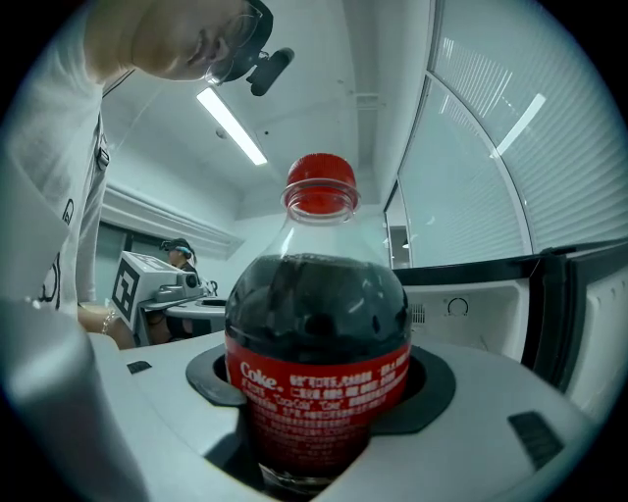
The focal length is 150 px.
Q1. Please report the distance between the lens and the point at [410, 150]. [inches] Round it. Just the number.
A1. 41

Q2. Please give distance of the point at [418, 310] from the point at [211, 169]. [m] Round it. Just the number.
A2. 3.36

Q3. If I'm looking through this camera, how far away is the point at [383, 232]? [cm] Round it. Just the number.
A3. 233

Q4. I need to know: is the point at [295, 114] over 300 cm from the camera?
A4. No.

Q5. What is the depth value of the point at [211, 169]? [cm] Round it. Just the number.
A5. 224

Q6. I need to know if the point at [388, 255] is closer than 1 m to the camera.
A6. No.

